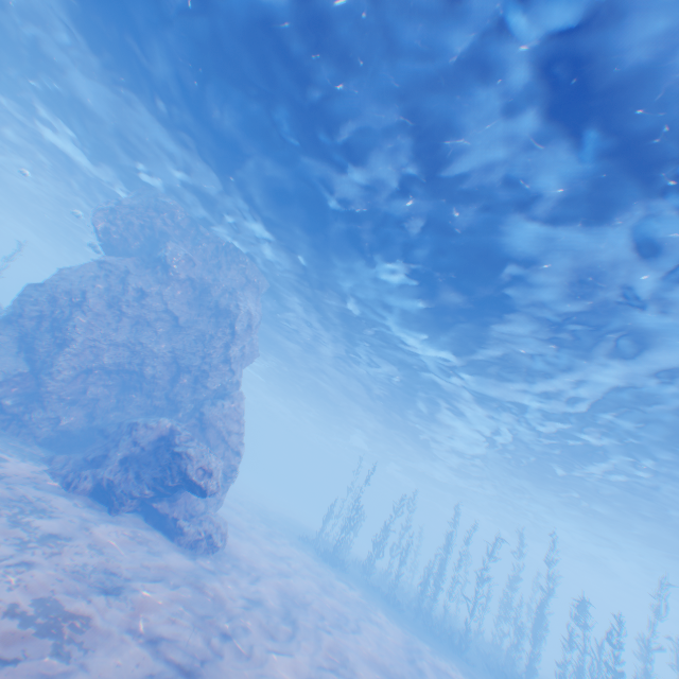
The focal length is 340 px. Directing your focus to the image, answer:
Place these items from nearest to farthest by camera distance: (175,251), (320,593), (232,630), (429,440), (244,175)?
(232,630) < (244,175) < (320,593) < (175,251) < (429,440)

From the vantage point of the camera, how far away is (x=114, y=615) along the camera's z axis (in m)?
6.36

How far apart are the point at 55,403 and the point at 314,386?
25.7 m

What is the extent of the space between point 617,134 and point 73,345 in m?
18.5

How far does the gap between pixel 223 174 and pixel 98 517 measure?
44.2 feet

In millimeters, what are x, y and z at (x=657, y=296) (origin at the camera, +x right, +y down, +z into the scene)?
(9228, -1248, 9859)

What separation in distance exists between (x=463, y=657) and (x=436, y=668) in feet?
22.2

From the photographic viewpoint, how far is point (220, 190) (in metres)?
15.8

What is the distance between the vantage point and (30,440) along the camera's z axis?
13172 mm

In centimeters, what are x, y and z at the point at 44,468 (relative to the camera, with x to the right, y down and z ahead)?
(-987, 431, 1134)

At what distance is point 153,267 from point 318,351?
45.9ft

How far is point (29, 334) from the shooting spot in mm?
13641

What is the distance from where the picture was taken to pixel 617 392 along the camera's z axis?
556 inches

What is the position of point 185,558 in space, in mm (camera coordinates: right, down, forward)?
(-4867, 6907, 10703)

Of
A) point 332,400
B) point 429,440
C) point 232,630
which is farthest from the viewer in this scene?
point 332,400

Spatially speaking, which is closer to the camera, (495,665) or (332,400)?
(495,665)

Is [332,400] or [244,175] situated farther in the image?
[332,400]

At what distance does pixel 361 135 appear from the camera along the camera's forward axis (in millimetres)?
10133

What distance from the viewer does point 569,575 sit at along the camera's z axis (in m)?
62.7

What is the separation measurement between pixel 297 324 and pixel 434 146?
671 inches

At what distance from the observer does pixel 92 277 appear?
15.4 meters

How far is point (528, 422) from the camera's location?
66.3 ft

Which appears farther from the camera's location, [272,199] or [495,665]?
[495,665]
